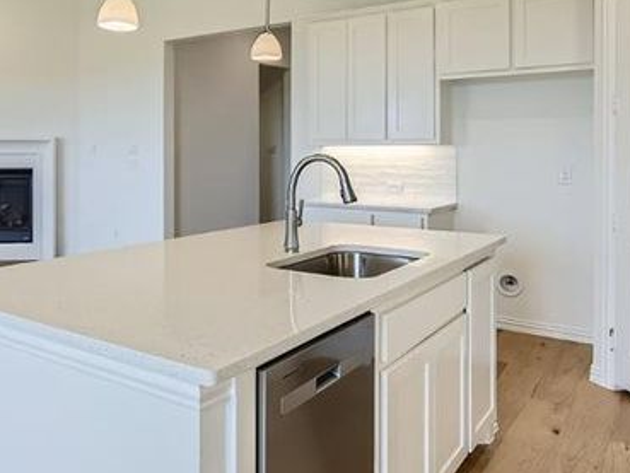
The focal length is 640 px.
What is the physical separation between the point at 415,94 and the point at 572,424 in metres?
2.23

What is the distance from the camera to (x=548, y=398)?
3692 millimetres

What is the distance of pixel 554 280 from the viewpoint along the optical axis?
482 cm

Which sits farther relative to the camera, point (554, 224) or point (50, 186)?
point (50, 186)

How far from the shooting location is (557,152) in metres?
4.66

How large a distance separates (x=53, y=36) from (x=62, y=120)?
94 cm

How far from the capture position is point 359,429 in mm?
1755

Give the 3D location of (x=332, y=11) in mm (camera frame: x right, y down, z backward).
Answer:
(109, -1802, -5093)

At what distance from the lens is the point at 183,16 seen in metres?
5.83

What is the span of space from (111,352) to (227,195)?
239 inches

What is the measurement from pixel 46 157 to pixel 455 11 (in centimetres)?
442

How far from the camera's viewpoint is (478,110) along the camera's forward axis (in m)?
4.82

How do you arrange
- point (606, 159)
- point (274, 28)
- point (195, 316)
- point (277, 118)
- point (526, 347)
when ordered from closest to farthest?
point (195, 316), point (606, 159), point (526, 347), point (274, 28), point (277, 118)

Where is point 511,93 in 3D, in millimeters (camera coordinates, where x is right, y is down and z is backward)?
(1274, -1009, -4718)

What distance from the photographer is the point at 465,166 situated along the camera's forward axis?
4925 millimetres

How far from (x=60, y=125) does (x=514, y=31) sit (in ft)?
15.3

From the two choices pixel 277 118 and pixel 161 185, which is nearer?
pixel 161 185

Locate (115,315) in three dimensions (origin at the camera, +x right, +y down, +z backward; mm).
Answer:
(-464, 180, -1449)

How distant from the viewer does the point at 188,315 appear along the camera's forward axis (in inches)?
59.1

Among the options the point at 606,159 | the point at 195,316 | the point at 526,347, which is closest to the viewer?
the point at 195,316

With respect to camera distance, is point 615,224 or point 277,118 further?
point 277,118

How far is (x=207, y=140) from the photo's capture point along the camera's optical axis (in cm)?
694

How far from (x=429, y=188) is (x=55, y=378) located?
398cm
